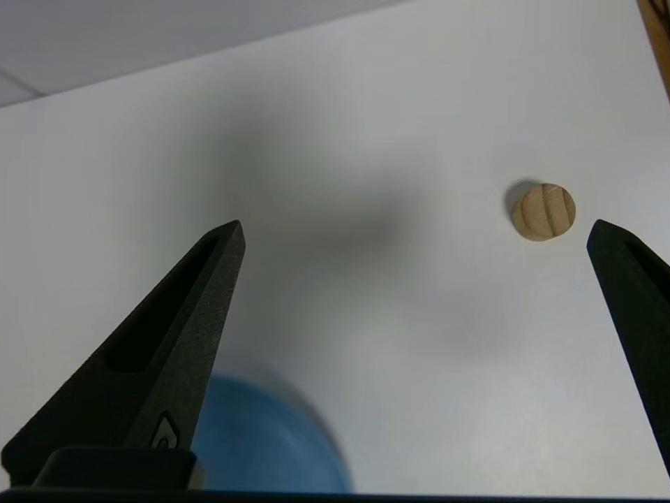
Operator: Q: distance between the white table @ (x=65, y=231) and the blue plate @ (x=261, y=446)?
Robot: 19.2 centimeters
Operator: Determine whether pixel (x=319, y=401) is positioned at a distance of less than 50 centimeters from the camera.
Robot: Yes
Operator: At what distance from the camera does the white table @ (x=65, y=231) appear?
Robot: 31.7 centimeters
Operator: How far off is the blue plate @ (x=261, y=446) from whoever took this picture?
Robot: 27.3 centimeters
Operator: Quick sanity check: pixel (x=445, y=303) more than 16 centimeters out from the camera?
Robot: Yes
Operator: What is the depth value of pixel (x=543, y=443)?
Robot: 25.8 centimeters
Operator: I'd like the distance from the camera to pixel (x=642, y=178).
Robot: 26.8 centimeters
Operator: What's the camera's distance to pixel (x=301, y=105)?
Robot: 30.5 centimeters
